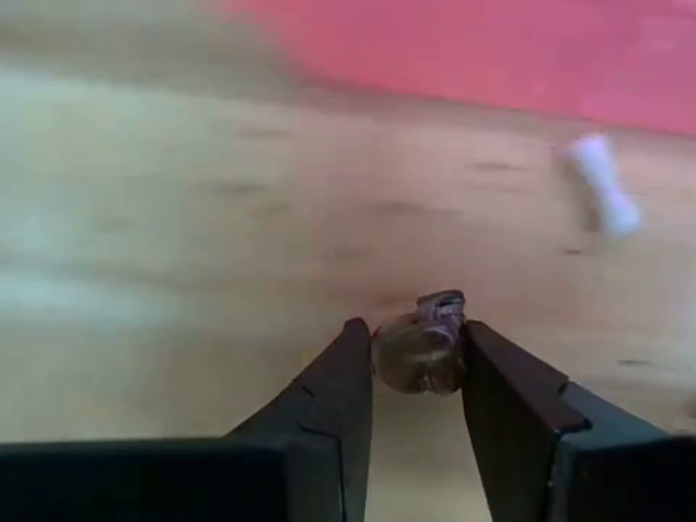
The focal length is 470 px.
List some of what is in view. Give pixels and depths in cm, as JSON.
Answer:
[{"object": "dark brown trinket", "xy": [416, 353], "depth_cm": 9.7}]

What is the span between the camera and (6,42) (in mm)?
112

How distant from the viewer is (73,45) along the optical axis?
112 millimetres

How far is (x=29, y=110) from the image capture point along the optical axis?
113mm

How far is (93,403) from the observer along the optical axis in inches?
4.65

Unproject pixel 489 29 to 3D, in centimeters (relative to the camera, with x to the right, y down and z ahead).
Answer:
(3.4, -5.5, 10.8)

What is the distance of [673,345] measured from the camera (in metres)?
0.114

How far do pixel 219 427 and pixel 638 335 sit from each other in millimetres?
107

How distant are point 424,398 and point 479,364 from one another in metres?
0.034

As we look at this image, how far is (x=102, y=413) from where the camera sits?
0.118 m

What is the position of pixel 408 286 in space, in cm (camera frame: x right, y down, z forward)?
(1.5, 0.6, 11.4)

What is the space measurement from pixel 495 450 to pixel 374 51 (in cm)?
8.9

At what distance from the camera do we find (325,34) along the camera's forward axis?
11.0 cm

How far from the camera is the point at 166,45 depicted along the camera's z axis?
0.366 feet

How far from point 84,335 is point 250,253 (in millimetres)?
45
